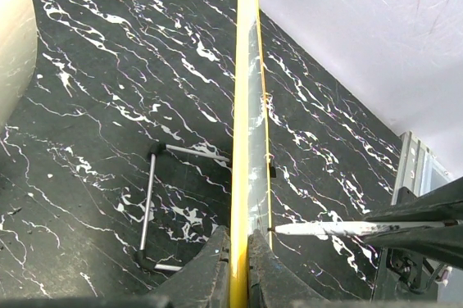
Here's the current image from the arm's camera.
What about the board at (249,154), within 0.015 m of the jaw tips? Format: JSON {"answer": false}
